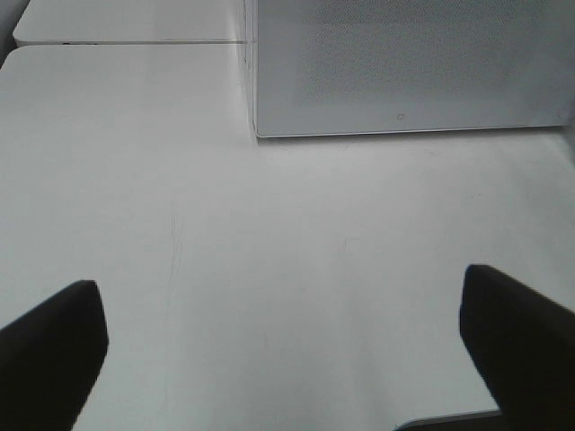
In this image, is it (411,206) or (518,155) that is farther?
(518,155)

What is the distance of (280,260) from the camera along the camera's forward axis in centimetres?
43.2

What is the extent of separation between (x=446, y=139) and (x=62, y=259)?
45.6 cm

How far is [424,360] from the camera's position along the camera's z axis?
0.37 metres

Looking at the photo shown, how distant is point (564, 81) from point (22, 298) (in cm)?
61.6

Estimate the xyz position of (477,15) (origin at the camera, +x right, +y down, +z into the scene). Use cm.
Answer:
(19.2, -18.1, 44.9)

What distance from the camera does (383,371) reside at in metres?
0.36

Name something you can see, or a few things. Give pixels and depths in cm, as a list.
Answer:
- microwave [404, 63]: 47.8 cm

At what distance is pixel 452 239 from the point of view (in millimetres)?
457

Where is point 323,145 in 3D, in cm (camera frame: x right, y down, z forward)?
(4.7, -6.2, 54.6)

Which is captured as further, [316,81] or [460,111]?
[460,111]

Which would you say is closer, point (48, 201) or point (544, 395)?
point (544, 395)

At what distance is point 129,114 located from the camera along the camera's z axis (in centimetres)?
57.3

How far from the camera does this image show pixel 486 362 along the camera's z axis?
0.363 ft

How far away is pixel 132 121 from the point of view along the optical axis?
0.56 metres

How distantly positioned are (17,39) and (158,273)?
50.3 centimetres

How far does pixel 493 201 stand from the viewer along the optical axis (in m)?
0.49

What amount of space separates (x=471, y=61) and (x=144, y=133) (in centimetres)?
38.9
